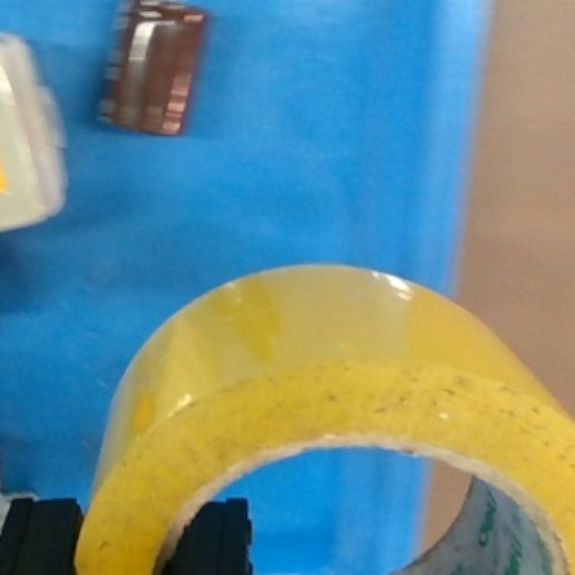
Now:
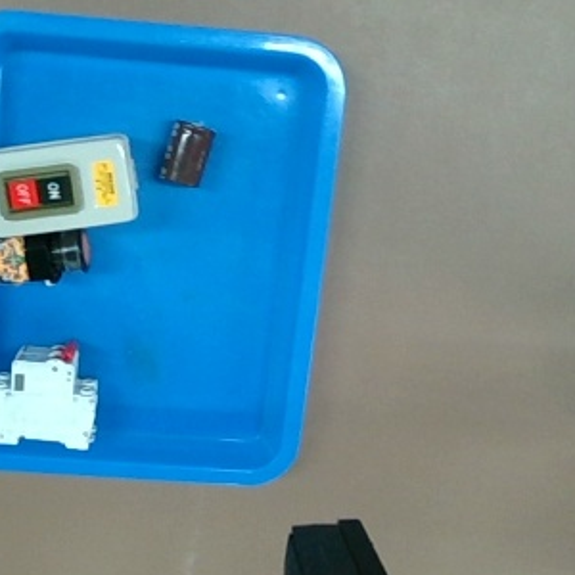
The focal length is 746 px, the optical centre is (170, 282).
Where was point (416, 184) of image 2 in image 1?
out of view
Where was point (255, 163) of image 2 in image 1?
[299, 75]
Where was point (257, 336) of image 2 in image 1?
hidden
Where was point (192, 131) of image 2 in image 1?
[161, 14]
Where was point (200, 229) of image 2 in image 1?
[196, 214]
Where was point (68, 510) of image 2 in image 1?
out of view
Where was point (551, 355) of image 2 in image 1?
out of view
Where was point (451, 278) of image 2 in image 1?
out of view
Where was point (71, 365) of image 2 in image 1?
out of view
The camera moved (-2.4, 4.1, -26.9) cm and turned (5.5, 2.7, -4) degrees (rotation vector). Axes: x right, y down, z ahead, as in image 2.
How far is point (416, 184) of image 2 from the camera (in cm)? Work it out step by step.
Match in image 1: out of view, so can't triangulate
Depth by eye ≈ 54.9 cm
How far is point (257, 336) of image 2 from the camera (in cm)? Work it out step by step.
Match in image 1: hidden, so can't triangulate
Depth by eye ≈ 57.5 cm
